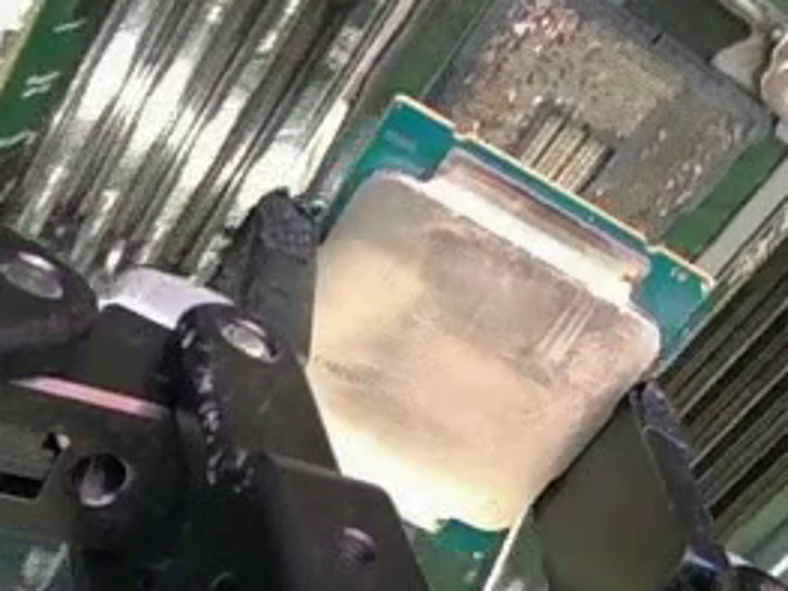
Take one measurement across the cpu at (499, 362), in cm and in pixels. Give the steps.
Physical size ≈ 4.2 cm
Opposite edges: (314, 252), (600, 422)
Size in the image = √((600 - 314)² + (422 - 252)²) = 333 px
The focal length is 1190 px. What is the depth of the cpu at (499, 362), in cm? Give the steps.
Depth = focal length × physical size / size in the image = 1190 × 4.2 / 333 = 15.0 cm
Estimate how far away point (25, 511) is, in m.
0.102
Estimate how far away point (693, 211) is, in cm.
21.0
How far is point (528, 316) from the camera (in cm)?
14.1
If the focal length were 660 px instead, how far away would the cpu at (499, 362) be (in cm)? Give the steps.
Depth = focal length × physical size / size in the image = 660 × 4.2 / 333 = 8.3 cm
